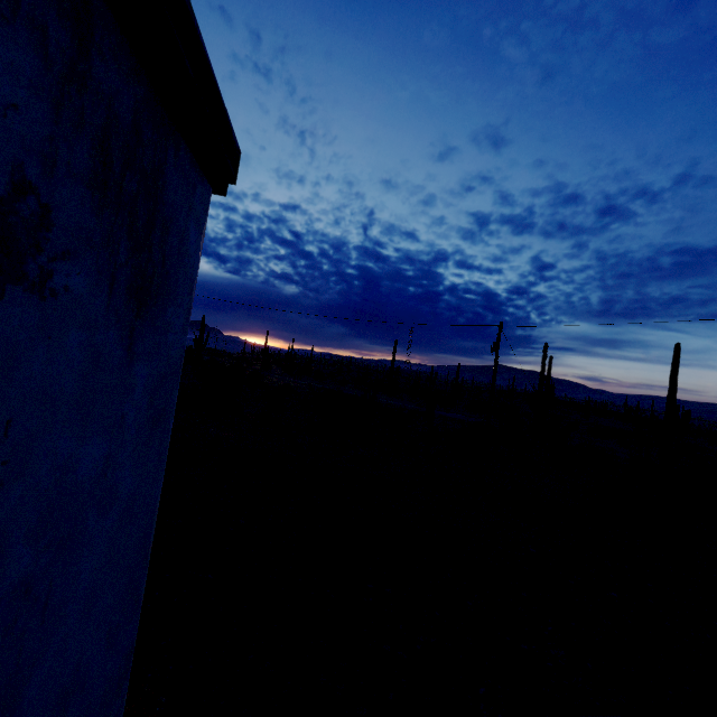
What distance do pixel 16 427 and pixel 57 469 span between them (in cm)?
22

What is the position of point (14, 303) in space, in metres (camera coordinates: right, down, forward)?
(-0.72, -0.12, 0.75)

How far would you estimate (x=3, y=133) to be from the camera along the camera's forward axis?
0.67 metres

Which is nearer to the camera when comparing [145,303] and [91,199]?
[91,199]

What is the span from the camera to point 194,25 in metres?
1.17

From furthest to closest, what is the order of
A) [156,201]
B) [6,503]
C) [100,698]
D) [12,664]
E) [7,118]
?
[100,698], [156,201], [12,664], [6,503], [7,118]

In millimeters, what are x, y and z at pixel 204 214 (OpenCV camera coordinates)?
(-751, -702, 1747)

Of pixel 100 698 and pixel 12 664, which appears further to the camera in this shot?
pixel 100 698

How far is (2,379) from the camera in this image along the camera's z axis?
2.46 feet

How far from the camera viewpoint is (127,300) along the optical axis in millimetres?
1179

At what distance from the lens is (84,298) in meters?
0.97

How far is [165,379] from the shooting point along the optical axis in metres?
1.58

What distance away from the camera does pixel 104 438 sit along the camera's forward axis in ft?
3.84

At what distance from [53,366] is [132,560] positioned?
108cm

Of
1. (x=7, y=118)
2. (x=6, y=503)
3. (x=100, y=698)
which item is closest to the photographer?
(x=7, y=118)

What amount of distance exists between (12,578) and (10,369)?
526 millimetres

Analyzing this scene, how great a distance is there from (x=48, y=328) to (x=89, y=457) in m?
0.46

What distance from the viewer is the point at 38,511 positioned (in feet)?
3.01

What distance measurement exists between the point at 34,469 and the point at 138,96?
42.5 inches

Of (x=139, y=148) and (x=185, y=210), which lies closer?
(x=139, y=148)

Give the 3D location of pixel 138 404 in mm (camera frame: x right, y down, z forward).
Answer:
(-841, 178, 1369)

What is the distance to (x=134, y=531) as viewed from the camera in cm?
151

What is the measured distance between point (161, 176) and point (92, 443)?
0.94 meters
